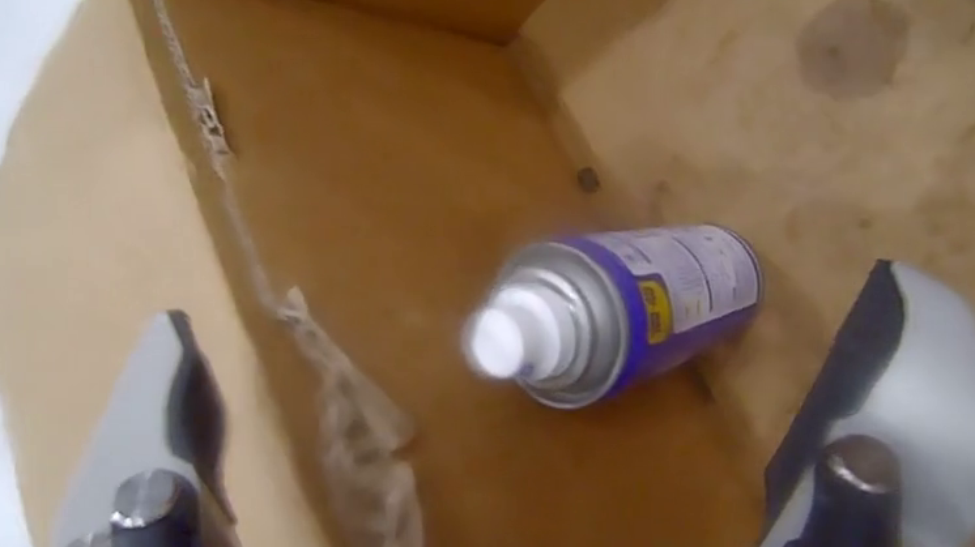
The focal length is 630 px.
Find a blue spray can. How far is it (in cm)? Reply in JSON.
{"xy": [583, 316], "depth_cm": 14.8}
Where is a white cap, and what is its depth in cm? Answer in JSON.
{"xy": [524, 336], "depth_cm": 14.7}
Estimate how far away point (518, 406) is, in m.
0.173
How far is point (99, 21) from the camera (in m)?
0.177
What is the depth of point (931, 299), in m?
0.080
